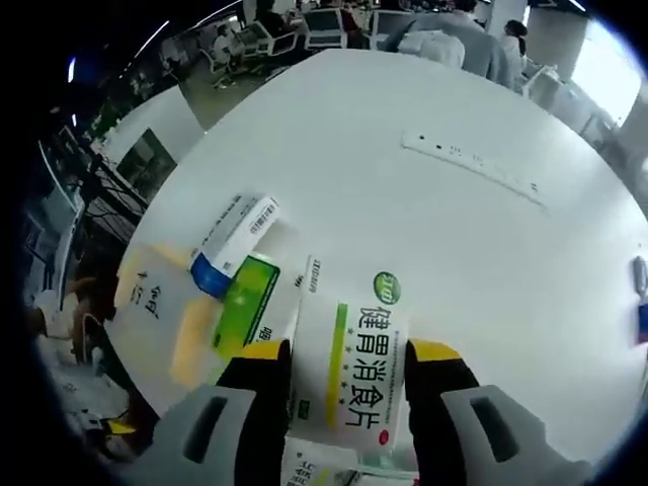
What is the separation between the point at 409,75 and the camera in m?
0.453

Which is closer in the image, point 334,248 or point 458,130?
point 334,248

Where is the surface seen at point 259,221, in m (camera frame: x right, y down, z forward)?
(-0.091, -0.027, 0.214)

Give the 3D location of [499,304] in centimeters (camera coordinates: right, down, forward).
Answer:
(18.2, 6.8, 20.0)

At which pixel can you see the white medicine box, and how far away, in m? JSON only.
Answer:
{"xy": [349, 370], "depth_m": 0.092}

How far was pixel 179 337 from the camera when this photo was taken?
17.5cm

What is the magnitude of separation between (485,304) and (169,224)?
0.486 metres

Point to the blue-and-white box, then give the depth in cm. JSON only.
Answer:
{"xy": [235, 241], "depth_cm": 19.9}

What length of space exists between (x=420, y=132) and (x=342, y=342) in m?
0.361

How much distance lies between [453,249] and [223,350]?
0.282 m

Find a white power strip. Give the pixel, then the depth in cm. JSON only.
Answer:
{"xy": [471, 167], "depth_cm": 28.5}

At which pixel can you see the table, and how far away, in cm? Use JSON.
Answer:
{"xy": [456, 253], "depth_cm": 23.0}

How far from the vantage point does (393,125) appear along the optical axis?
33.5 cm

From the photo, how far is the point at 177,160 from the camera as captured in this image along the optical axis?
4.050 ft

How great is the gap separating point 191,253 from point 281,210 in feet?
0.478

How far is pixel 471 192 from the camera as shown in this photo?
0.264m

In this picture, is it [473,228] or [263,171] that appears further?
[263,171]

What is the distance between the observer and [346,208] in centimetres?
26.4

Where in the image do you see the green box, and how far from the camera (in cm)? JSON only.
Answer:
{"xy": [241, 304], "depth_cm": 19.5}

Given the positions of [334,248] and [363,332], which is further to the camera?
[334,248]

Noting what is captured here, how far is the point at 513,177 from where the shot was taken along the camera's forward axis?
0.276m

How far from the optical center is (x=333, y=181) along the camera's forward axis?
0.930 feet
